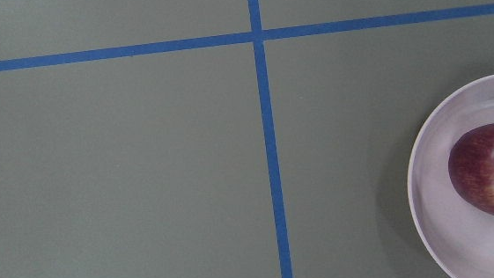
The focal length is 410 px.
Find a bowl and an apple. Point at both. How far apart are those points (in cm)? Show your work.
Bowl: at (455, 230), depth ≈ 36.1 cm
Apple: at (471, 157), depth ≈ 33.4 cm
Gap in the image plane ≈ 6.9 cm
Depth gap = 36.1 - 33.4 = 2.7 cm
Straight-line distance = √(gap in the image plane² + depth gap²) = √(6.9² + 2.7²) = 7.4 cm
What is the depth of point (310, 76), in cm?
38.4
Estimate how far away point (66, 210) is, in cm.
38.3
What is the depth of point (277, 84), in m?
0.39
